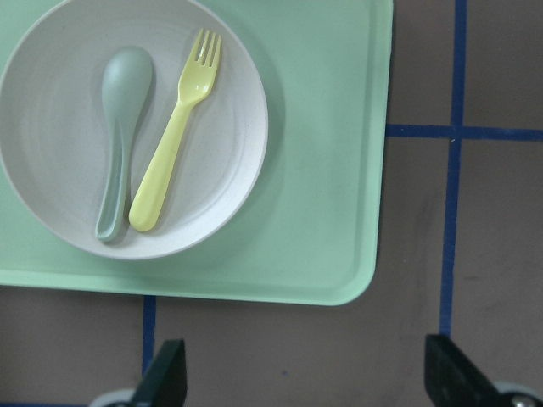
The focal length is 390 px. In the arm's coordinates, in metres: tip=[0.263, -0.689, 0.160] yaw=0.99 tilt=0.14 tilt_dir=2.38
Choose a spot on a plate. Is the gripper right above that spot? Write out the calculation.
Plate: pixel (53, 131)
Spot straight below the gripper: (285, 281)
Gap right in the image: about -0.179 m
Gap up in the image: about 0.123 m
Image right, in the arm's axes = (cos(yaw), sin(yaw)) = (cos(0.99), sin(0.99)) = (0.549, 0.836)
Image up, in the arm's axes = (-sin(yaw), cos(yaw)) = (-0.836, 0.549)
Move = gap right * image right + gap up * image up = -0.179 * (0.549, 0.836) + 0.123 * (-0.836, 0.549) = (-0.201, -0.082) m
Target = tip + move = (0.263, -0.689) + (-0.201, -0.082) = (0.062, -0.771) m
Distance to move = sqrt((-0.201)^2 + (-0.082)^2) = 0.217 m
Lined up (within 0.02 m)? 0.217 >= 0.02, so no
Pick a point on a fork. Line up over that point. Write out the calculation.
Fork: pixel (198, 74)
Spot straight below the gripper: (285, 281)
Gap right in the image: about -0.063 m
Gap up in the image: about 0.163 m
Image right, in the arm's axes = (cos(yaw), sin(yaw)) = (cos(0.99), sin(0.99)) = (0.549, 0.836)
Image up, in the arm's axes = (-sin(yaw), cos(yaw)) = (-0.836, 0.549)
Move = gap right * image right + gap up * image up = -0.063 * (0.549, 0.836) + 0.163 * (-0.836, 0.549) = (-0.171, 0.037) m
Target = tip + move = (0.263, -0.689) + (-0.171, 0.037) = (0.092, -0.652) m
Distance to move = sqrt((-0.171)^2 + 0.037^2) = 0.175 m
Lined up to begin with (within 0.02 m)? 0.175 >= 0.02, so no
